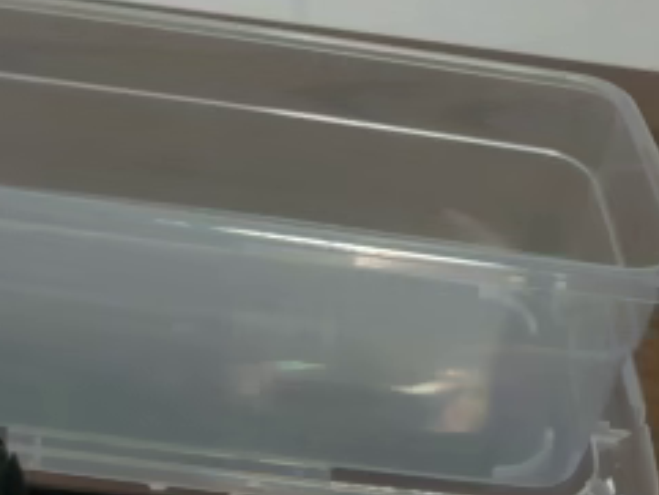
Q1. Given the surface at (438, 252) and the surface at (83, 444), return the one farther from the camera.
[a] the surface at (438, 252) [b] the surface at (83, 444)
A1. b

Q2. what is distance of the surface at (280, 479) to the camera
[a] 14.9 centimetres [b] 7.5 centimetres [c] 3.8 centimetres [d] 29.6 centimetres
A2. d

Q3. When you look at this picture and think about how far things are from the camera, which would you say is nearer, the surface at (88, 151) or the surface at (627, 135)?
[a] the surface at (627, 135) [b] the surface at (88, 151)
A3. a

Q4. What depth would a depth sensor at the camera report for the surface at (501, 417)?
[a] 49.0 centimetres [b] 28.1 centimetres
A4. b

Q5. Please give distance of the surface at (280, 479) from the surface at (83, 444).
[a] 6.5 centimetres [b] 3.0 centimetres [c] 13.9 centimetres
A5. a

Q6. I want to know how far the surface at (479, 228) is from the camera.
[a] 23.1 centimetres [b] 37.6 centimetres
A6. b

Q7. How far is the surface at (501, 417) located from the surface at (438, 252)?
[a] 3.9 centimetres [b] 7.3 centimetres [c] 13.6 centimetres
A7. b

